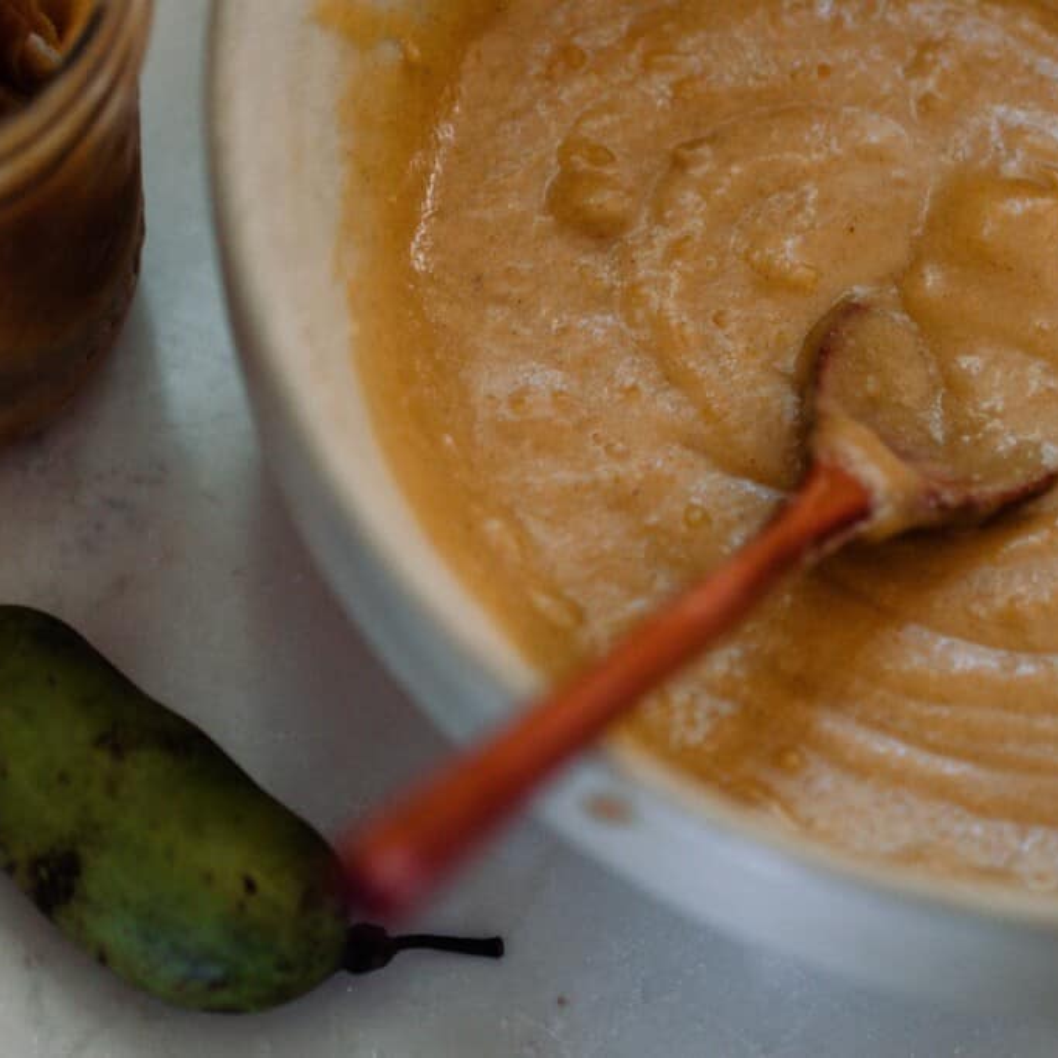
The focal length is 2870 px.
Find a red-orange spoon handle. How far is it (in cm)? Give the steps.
Position in the image: (581, 707)
Edge pixels: (353, 897), (858, 482)
Size in pixels = sqrt((858 - 353)^2 + (897 - 482)^2) = 654 px
Real size ≈ 12.2 cm
Distance = focal length * real size / size in pixels = 2870 * 12.2 / 654 = 53.5 cm
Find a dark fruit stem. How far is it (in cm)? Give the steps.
Position in the image: (388, 945)
Edge pixels: (344, 948), (501, 944)
Size in pixels = sqrt((501 - 344)^2 + (948 - 944)^2) = 157 px
Real size ≈ 3.5 cm
Distance = focal length * real size / size in pixels = 2870 * 3.5 / 157 = 64.0 cm
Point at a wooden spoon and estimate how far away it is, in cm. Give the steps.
Position in the image: (827, 510)
Edge pixels: (352, 897), (942, 401)
Size in pixels = sqrt((942 - 352)^2 + (897 - 401)^2) = 771 px
Real size ≈ 16.5 cm
Distance = focal length * real size / size in pixels = 2870 * 16.5 / 771 = 61.4 cm
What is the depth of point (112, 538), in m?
0.71
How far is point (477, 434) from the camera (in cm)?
67.6
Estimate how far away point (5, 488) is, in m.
0.71
